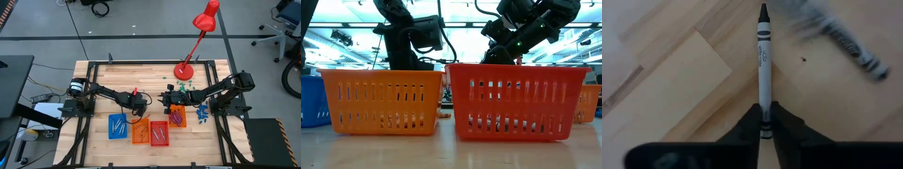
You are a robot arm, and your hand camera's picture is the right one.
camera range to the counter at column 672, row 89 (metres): 0.103
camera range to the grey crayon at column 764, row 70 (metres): 0.087
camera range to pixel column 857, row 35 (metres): 0.087
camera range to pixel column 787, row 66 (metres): 0.094
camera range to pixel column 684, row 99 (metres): 0.103
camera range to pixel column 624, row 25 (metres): 0.103
